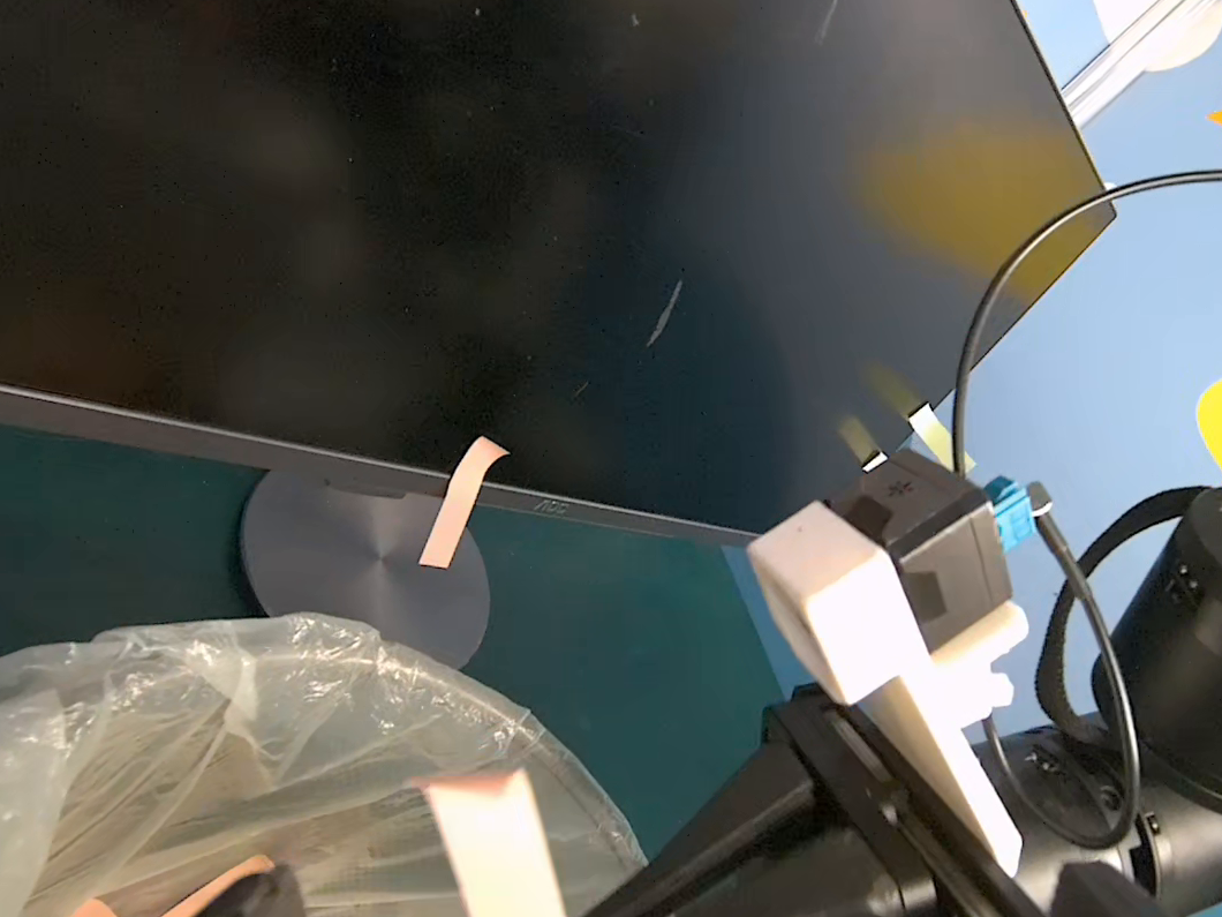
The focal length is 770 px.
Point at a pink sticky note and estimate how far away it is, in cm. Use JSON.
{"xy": [485, 809], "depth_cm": 15.1}
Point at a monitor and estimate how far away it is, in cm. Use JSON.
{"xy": [479, 79], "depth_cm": 27.8}
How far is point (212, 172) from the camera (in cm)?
25.8
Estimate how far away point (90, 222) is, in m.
0.25
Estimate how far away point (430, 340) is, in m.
0.35
